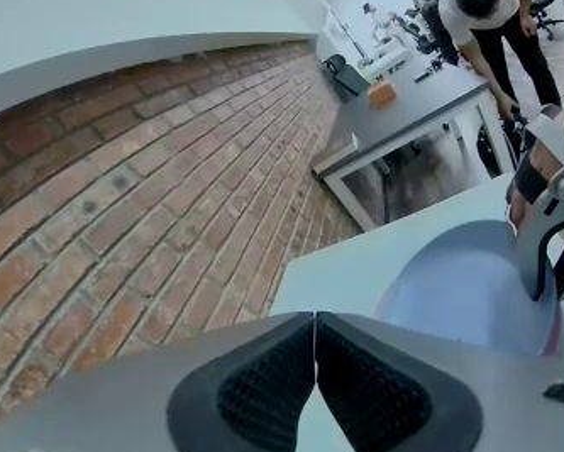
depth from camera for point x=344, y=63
I'd estimate 214.4 cm.
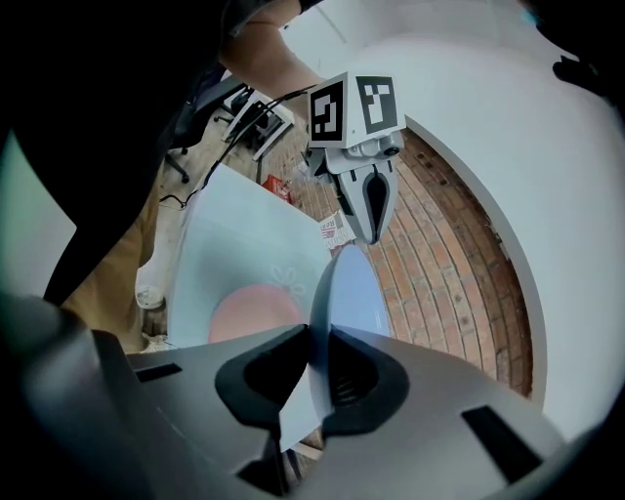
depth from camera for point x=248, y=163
I'd estimate 176.8 cm.
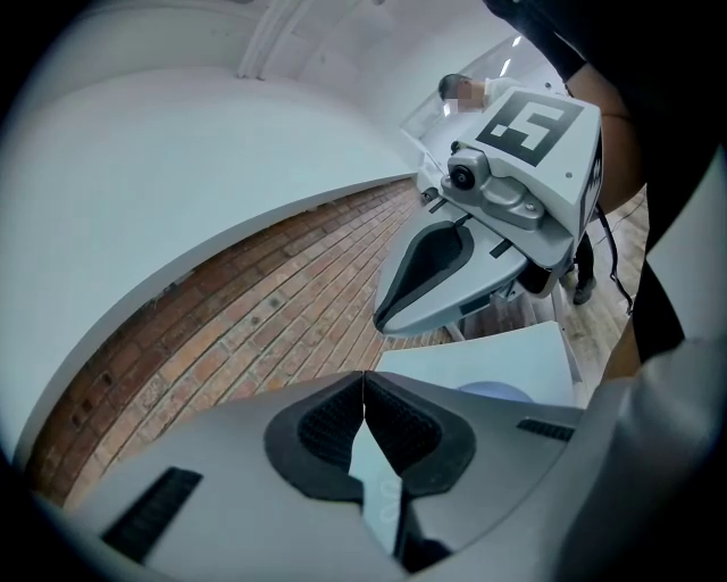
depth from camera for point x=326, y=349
I'd estimate 61.0 cm.
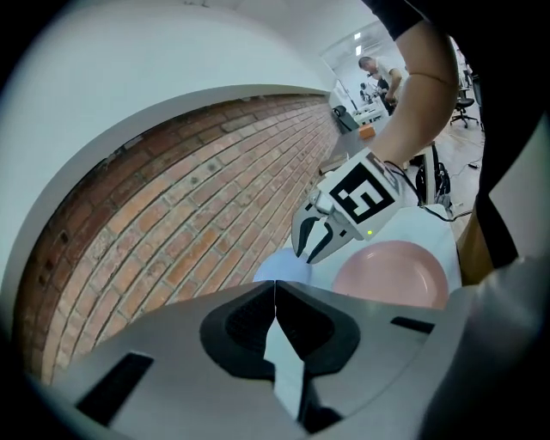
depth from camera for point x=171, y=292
I'd estimate 31.6 cm.
